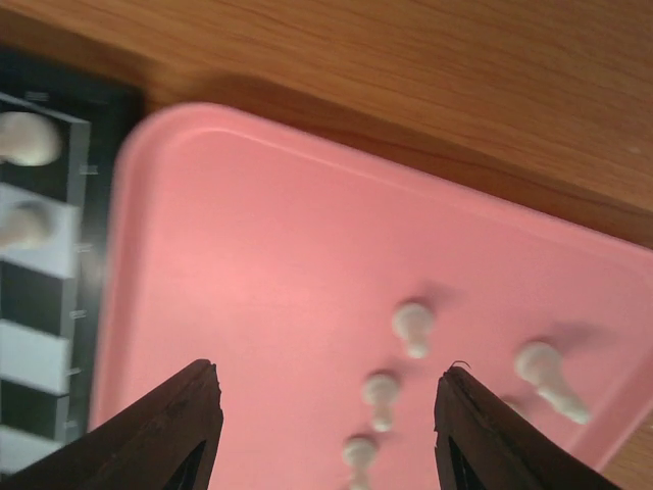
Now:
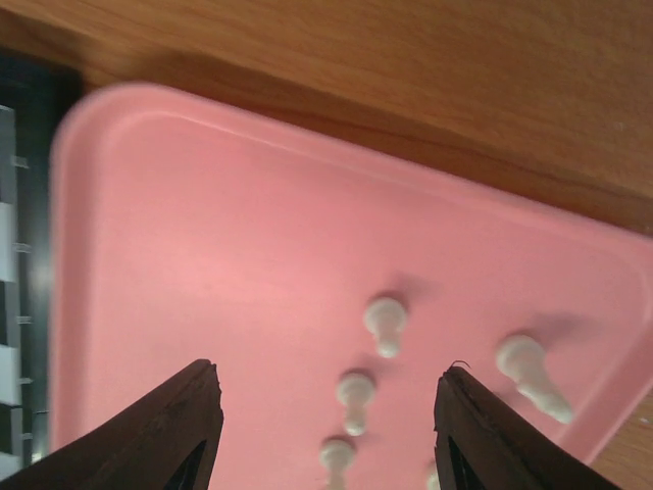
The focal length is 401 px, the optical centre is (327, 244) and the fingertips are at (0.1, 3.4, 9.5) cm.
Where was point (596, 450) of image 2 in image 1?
[609, 453]
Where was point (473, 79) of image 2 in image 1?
[502, 105]
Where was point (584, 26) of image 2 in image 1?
[604, 61]
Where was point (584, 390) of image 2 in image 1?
[599, 395]
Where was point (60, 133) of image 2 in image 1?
[126, 145]
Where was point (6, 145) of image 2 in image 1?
[79, 155]
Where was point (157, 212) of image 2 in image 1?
[205, 219]
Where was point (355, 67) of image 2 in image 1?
[395, 93]
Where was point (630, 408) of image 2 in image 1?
[640, 416]
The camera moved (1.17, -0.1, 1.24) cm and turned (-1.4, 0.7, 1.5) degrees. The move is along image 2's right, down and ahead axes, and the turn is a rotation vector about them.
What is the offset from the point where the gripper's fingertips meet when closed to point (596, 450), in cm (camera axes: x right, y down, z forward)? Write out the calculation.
In image 1: (609, 453)
Lens distortion: small
Without the rotation = (609, 453) rotated by (1.4, -0.7, -1.5) degrees = (604, 432)
Disparity in y = 432 - 450 = -18 px
Pixels from centre = 432 - 244 = 188 px
Depth = (focal length * move down - pixels from centre * move ahead) / disparity = (401 * (-0.1) - 188 * 1.24) / (-18) = (-40.1 - 233.12) / (-18) = -273.22 / (-18) = 15.2 cm
Right of the camera: about 10.4 cm
Down from the camera: about 7.9 cm
Offset = (right, down, depth) - fingertips = (10.4, 7.9, 15.2) - (0.1, 3.4, 9.5) = (10.3, 4.5, 5.7) cm
If I closed now, would that point be between the fingertips? no
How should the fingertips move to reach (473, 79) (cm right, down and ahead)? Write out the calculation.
In image 1: (502, 105)
Lens distortion: small
Without the rotation = (502, 105) rotated by (1.4, -0.7, -1.5) degrees = (494, 90)
Disparity in x = 494 - 473 = 21 px
Pixels from centre = 494 - 327 = 167 px
Depth = (focal length * move right - pixels from centre * move ahead) / disparity = (401 * 1.17 - 167 * 1.24) / 21 = (469.17 - 207.08) / 21 = 262.09 / 21 = 12.5 cm
Right of the camera = (x - centre x) * depth / focal length = (473 - 327) * 12.5 / 401 = 4.6 cm
Down from the camera = (y - centre y) * depth / focal length = (79 - 244) * 12.5 / 401 = -5.1 cm
Offset = (right, down, depth) - fingertips = (4.6, -5.1, 12.5) - (0.1, 3.4, 9.5) = (4.5, -8.5, 3.0) cm
If I closed now, would that point be between the fingertips? no
